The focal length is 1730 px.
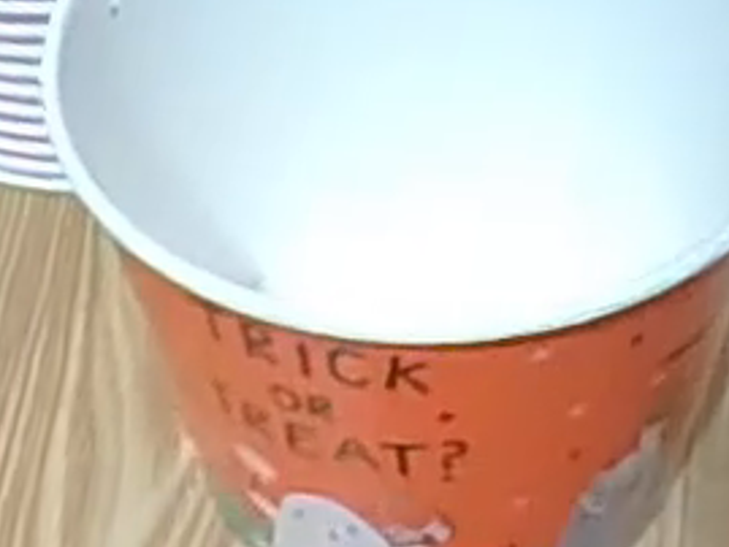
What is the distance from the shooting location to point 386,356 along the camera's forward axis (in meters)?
0.332

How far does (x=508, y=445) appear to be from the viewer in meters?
0.362

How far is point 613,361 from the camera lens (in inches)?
13.62

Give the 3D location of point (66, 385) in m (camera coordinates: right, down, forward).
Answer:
(-0.084, 0.032, 0.483)

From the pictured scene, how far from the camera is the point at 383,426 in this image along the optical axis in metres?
0.356

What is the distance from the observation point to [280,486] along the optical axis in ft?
1.279

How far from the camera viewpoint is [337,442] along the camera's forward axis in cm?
36.3

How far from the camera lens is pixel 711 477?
0.455m

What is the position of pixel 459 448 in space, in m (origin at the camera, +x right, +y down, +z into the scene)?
(0.020, 0.036, 0.358)

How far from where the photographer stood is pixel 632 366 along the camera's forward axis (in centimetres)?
35.2

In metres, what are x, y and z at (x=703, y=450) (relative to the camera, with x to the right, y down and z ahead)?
(0.090, 0.047, 0.459)

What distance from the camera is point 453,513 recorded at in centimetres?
38.2

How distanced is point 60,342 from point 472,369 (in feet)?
0.627
